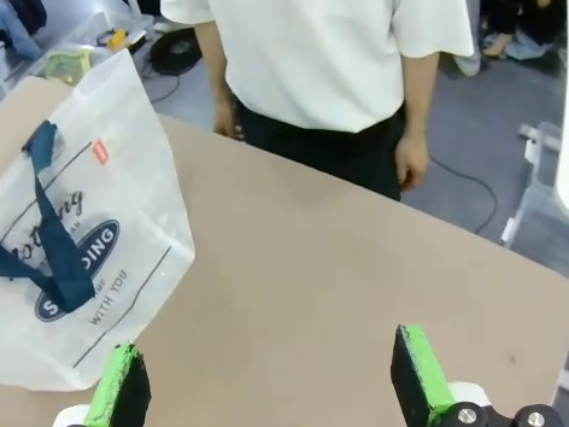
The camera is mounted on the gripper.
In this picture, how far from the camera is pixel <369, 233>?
0.620 m.
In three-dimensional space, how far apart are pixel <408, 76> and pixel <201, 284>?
0.436 m.
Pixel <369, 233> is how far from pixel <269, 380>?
0.249 m.
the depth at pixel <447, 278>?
0.542 m.
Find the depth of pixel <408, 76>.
0.631 m.
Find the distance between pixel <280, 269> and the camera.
0.614 m.
